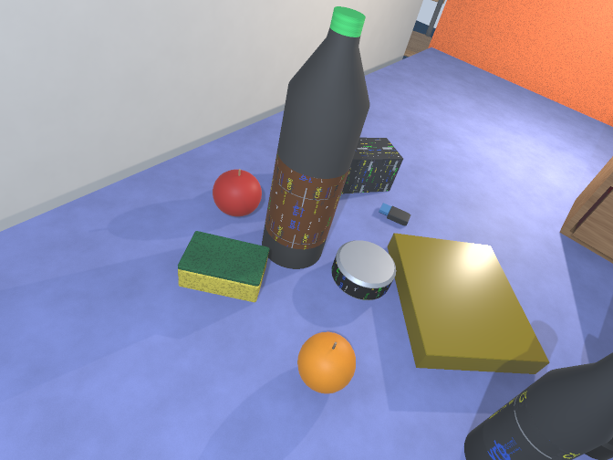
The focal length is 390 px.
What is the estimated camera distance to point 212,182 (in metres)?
0.63

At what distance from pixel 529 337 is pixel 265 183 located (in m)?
0.45

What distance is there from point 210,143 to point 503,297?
542 mm

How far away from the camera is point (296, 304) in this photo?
0.49m

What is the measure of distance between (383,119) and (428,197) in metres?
0.29

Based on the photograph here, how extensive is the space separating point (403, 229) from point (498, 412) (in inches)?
12.94

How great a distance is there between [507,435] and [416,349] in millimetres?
139

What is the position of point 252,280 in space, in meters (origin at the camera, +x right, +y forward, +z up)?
(-0.063, 0.453, -0.059)

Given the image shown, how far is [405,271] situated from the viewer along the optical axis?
20.55 inches

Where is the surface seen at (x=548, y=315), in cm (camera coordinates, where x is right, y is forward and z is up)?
(36.4, 56.0, -12.8)

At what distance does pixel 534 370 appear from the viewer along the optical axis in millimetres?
470

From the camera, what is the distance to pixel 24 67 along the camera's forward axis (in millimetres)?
507

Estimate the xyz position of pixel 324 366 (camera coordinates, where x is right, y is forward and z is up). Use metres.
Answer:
(0.017, 0.378, -0.134)

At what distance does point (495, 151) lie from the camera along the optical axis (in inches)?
36.48

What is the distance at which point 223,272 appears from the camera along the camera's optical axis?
1.490 ft

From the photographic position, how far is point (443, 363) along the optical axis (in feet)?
1.47

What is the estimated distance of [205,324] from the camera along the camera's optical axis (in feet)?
1.46
